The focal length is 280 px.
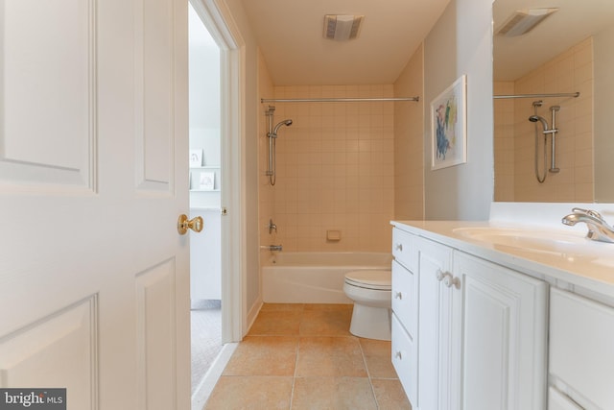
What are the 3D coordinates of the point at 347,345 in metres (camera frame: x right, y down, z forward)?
(0.28, 0.95, 1.93)

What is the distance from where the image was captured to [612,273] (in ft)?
1.52

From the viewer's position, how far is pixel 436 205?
7.20 ft

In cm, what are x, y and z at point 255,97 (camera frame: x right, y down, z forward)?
(-44, -93, 246)

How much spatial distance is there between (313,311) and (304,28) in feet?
7.72

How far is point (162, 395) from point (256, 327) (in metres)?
1.49

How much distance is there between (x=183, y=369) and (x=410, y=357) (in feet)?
2.97

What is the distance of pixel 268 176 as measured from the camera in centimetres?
297

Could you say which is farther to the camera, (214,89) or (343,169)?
(343,169)

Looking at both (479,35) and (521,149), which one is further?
(479,35)

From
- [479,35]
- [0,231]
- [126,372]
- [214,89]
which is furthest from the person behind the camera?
[214,89]

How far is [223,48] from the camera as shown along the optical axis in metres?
1.88

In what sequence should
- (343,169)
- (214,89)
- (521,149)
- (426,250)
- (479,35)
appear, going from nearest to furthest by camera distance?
(426,250), (521,149), (479,35), (214,89), (343,169)

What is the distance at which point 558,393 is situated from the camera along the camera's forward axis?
51 centimetres

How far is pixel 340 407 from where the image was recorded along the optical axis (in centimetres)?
135

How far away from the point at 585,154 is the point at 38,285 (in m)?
1.53

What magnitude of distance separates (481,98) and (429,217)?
3.44 ft

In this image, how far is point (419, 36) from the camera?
2355mm

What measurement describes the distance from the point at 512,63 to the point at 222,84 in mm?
1641

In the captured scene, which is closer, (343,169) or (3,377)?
(3,377)

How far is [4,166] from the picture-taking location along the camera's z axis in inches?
14.0

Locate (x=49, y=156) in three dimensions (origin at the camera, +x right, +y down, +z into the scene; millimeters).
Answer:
(-380, -72, 419)

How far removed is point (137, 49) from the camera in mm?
649
